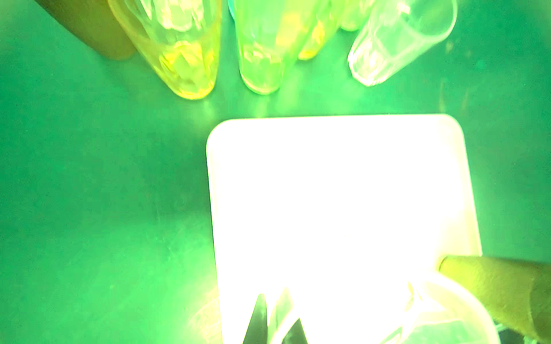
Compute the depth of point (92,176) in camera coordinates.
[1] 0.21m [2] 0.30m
[1] 0.21m
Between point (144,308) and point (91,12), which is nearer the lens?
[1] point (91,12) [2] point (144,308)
[1] point (91,12)
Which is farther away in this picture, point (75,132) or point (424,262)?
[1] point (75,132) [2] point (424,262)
[2] point (424,262)
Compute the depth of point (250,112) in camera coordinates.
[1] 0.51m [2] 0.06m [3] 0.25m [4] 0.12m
[3] 0.25m
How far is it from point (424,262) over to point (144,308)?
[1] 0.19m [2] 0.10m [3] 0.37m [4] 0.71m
[3] 0.37m
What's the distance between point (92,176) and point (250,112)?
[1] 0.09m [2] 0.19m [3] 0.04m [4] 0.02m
[2] 0.19m
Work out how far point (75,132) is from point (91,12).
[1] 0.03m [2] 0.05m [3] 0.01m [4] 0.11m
[4] 0.11m
